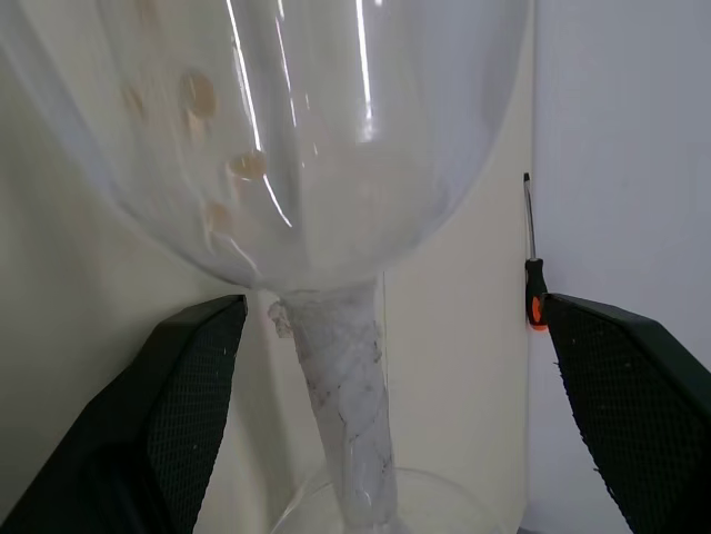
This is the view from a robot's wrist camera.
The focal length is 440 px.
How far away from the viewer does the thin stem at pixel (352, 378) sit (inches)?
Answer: 4.3 inches
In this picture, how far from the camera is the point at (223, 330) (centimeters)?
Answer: 8.4 centimeters
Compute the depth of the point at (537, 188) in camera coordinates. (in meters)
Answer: 0.525 meters
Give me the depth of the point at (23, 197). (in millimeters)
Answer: 70 millimeters
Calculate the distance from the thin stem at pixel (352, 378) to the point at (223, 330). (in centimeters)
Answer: 3.8 centimeters
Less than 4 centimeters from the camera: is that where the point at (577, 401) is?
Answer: no
